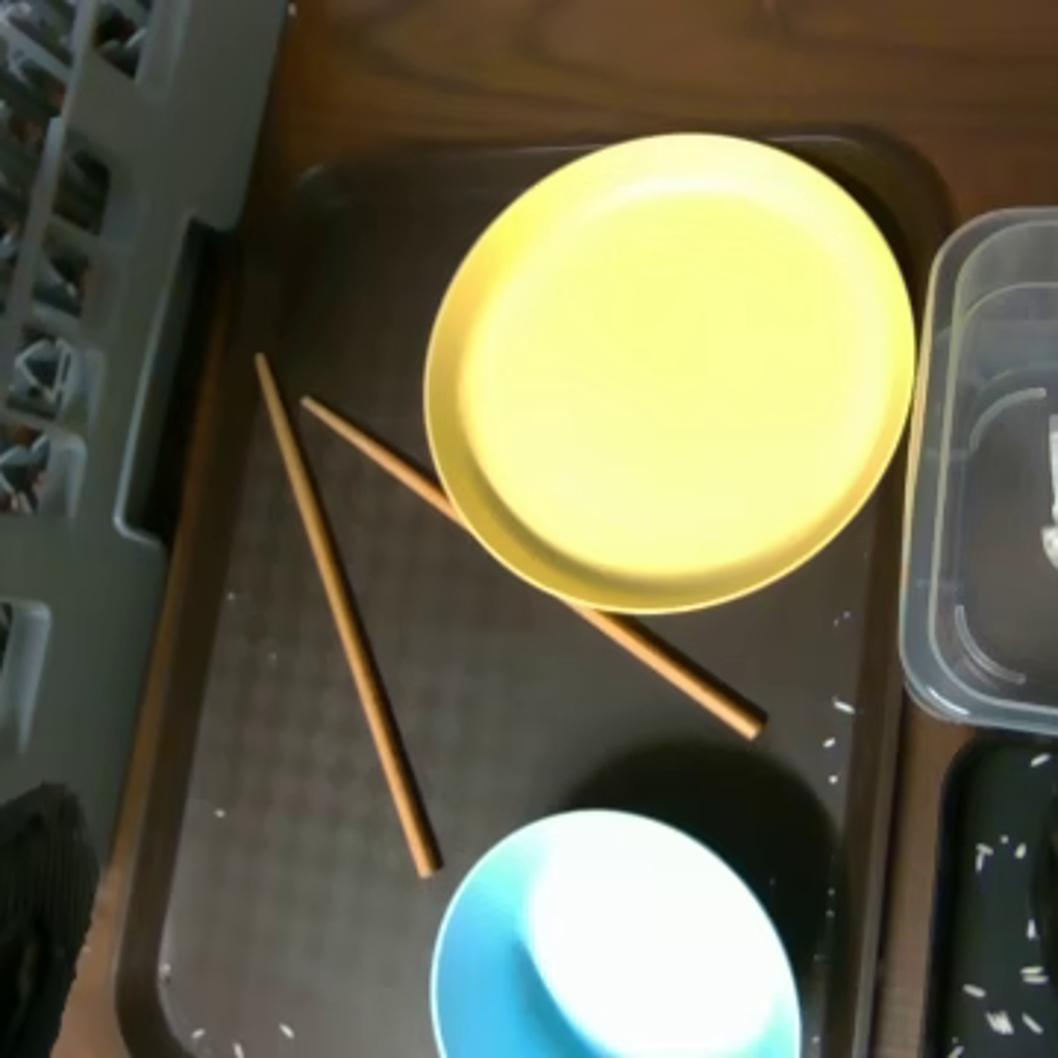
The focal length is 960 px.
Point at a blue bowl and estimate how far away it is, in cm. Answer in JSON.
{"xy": [606, 950], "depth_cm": 34.0}
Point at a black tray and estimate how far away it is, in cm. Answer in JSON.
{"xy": [280, 944], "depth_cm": 38.7}
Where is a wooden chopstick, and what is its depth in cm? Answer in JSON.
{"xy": [739, 715], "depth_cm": 34.0}
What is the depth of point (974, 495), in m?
0.33
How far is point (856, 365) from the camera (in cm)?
34.5
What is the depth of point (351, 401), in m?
0.42
